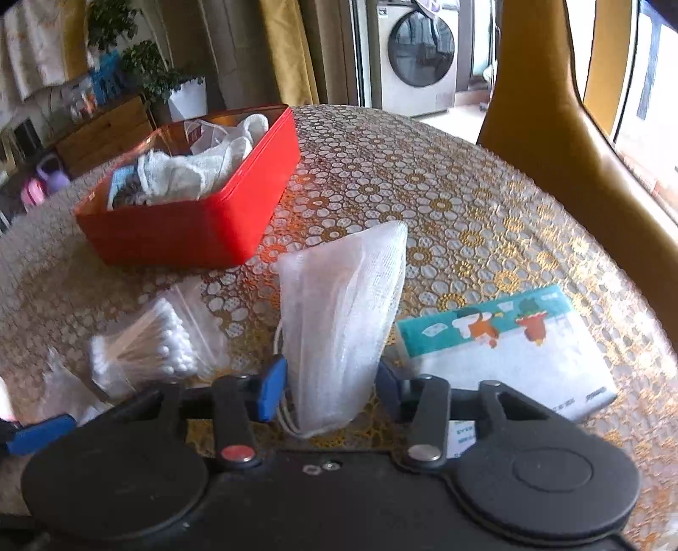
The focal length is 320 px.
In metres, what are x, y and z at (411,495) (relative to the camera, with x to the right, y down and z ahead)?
(0.014, 0.036, 0.046)

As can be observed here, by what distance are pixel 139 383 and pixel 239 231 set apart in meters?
0.12

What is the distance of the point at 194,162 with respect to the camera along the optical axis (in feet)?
0.69

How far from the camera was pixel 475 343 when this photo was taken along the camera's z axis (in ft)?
0.48

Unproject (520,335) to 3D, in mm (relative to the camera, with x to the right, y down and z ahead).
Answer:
(99, 24, 145)

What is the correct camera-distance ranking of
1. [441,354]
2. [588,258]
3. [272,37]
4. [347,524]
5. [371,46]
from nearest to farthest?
[347,524]
[441,354]
[588,258]
[272,37]
[371,46]

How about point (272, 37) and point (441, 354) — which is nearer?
point (441, 354)

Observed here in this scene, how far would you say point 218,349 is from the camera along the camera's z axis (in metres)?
0.18

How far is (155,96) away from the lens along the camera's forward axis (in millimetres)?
1102

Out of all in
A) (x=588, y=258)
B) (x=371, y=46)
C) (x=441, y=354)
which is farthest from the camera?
(x=371, y=46)

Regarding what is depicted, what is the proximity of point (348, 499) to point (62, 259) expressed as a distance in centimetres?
41.4

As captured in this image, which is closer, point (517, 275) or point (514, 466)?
point (514, 466)

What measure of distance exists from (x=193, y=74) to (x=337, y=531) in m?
1.74

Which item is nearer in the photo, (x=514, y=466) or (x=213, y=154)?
(x=514, y=466)

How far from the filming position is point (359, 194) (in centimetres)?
27.3

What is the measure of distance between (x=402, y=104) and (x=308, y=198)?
154.8 centimetres

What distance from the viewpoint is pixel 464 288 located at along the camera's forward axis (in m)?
0.20

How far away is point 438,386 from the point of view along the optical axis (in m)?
0.09

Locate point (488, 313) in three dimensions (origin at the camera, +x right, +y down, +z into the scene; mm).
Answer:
(84, 13, 156)

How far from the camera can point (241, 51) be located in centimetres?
112.5

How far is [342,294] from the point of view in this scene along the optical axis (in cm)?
14.2

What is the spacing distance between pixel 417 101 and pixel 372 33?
0.51 metres

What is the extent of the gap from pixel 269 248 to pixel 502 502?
0.742 feet
